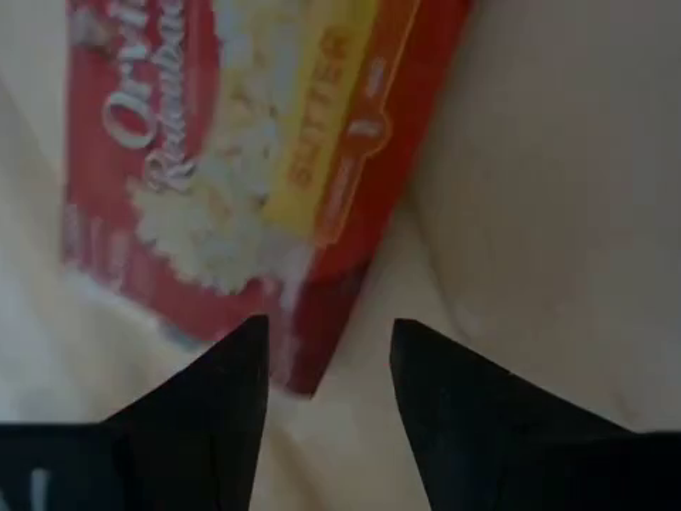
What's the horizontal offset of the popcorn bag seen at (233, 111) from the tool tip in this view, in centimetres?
left 2.5 cm

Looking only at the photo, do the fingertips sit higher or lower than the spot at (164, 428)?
higher

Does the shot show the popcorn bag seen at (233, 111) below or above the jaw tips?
above

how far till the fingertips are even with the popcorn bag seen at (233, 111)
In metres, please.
0.018 m

